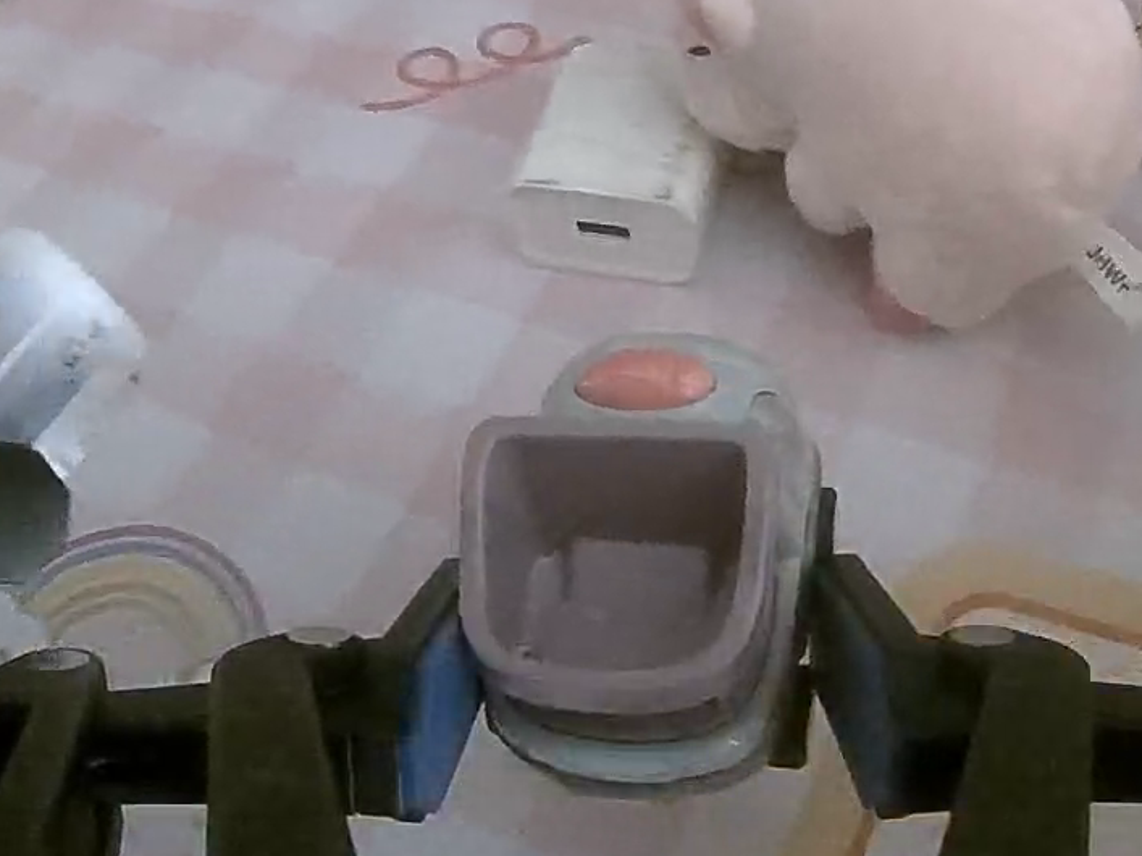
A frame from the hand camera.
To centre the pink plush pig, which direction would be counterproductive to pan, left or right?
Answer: left
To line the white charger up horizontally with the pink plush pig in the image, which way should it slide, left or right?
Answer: right
